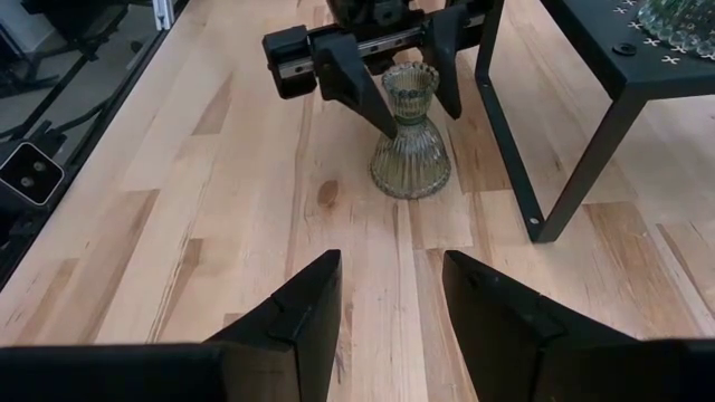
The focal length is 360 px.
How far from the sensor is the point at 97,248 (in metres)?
0.295

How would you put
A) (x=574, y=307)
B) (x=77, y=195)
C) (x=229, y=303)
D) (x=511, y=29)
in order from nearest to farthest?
(x=574, y=307), (x=229, y=303), (x=77, y=195), (x=511, y=29)

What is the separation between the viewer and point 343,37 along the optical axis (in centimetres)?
22.5

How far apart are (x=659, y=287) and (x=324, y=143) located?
280 millimetres

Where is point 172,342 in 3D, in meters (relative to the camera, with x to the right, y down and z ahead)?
(-0.127, 0.092, 0.239)

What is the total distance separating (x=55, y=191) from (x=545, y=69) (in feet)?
1.621

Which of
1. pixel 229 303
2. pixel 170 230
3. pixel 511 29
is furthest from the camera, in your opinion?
pixel 511 29

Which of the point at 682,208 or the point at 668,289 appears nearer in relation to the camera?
the point at 668,289

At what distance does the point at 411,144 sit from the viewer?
27.5 cm

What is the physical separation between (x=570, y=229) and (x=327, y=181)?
0.194 metres

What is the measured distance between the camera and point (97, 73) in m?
0.471

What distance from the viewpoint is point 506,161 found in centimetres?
31.0

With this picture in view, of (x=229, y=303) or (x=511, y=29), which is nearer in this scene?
(x=229, y=303)

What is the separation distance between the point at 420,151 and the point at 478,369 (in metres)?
0.211

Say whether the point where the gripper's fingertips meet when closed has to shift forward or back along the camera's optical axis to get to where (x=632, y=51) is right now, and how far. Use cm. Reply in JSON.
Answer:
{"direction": "forward", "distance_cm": 5.3}

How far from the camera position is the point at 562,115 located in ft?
1.109

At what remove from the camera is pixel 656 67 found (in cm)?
15.5

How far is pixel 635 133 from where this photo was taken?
31.6cm

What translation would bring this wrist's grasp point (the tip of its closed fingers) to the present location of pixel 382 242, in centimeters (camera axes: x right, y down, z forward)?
(0.4, 1.1, 16.4)

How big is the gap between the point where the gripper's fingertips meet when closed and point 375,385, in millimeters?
137

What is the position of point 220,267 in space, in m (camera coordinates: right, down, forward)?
(-0.108, 0.049, 0.274)

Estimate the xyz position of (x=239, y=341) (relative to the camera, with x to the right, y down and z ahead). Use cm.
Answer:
(-2.0, 2.2, 5.7)

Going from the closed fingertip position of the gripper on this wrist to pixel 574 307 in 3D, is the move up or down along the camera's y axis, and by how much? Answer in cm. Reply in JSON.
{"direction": "down", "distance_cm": 4.8}

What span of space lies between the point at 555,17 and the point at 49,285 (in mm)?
397

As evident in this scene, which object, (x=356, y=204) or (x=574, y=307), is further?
(x=356, y=204)

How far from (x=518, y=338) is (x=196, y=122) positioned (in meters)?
0.399

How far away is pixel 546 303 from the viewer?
7.1cm
